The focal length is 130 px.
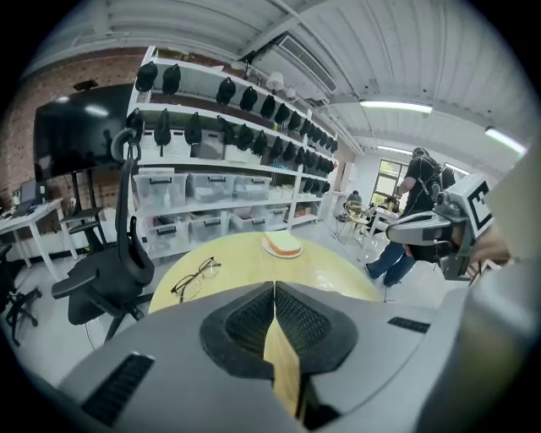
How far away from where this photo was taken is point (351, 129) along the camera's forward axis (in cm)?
327.2

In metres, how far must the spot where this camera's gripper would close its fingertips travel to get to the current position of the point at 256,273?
0.247

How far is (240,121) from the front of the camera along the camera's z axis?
1023 millimetres

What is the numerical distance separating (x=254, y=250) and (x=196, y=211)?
117.3cm

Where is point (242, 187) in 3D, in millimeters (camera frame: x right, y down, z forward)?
(-338, -339, 1370)

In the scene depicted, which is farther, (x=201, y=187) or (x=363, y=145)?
(x=363, y=145)

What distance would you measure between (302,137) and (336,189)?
3505mm

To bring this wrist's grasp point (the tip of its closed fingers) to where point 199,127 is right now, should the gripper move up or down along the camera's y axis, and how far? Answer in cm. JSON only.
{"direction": "up", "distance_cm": 76.8}

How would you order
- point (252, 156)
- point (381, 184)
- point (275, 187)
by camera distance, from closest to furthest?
point (252, 156)
point (275, 187)
point (381, 184)

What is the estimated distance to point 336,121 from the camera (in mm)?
2427

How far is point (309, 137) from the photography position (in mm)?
1706

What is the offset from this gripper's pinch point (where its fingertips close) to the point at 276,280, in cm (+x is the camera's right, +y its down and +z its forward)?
(0.2, 11.1, 20.8)

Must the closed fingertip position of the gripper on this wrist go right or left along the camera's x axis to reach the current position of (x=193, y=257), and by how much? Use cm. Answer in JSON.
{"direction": "left", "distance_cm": 24.6}

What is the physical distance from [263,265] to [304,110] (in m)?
3.107

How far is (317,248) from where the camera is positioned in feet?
1.619

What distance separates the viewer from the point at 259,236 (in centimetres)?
51.4

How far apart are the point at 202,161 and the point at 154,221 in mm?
758

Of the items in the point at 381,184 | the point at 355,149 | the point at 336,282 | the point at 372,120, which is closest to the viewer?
the point at 336,282

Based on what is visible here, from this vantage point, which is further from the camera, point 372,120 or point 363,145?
point 363,145

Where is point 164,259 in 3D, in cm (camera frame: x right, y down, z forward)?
(-123.1, 46.8, 116.4)

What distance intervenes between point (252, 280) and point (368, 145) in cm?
595.9

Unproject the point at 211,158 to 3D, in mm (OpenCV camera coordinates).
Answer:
(-537, -524, 1007)

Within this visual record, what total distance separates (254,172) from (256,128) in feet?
1.982

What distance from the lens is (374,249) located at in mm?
2050

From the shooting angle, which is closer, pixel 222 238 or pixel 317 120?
pixel 222 238

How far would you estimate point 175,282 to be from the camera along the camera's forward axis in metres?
0.248

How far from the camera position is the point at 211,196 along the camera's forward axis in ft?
3.839
